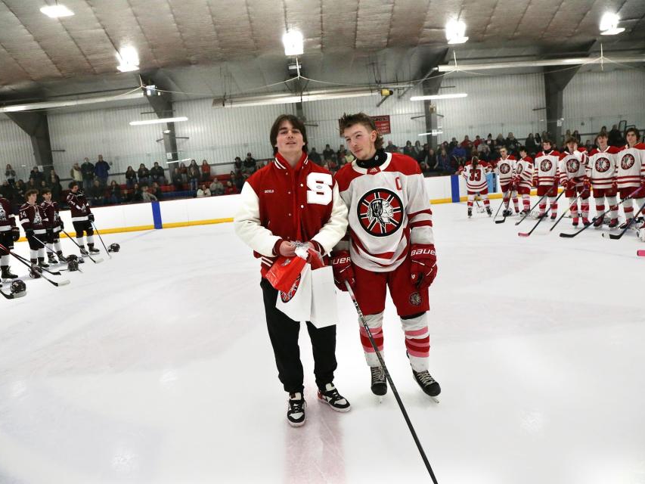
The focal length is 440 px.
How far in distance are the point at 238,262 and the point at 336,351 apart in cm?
327

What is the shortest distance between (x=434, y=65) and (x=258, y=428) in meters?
13.3

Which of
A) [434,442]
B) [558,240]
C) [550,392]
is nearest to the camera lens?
[434,442]

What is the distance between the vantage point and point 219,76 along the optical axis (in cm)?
1267

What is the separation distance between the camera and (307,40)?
1066 cm

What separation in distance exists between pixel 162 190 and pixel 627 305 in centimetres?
1192

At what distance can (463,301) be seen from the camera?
10.8ft

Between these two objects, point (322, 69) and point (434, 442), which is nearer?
point (434, 442)

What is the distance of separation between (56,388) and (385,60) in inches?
491

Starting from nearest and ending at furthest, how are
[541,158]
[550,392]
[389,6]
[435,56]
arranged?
1. [550,392]
2. [541,158]
3. [389,6]
4. [435,56]

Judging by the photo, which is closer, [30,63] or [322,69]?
[30,63]

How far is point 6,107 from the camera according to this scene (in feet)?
37.9

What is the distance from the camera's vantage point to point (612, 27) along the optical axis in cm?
1123

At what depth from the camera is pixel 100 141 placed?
14.6 m

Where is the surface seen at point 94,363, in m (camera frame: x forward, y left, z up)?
(2.65, 1.38, -0.74)

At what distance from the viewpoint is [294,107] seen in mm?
14254

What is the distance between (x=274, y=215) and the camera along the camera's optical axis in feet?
5.68

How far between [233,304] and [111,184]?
10.4m

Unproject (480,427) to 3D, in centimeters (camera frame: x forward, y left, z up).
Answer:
(167, -60, -71)

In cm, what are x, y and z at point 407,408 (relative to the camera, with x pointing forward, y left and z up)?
(184, -36, -70)

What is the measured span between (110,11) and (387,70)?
781 centimetres

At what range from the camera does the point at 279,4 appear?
30.9 ft

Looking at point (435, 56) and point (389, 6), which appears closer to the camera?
point (389, 6)
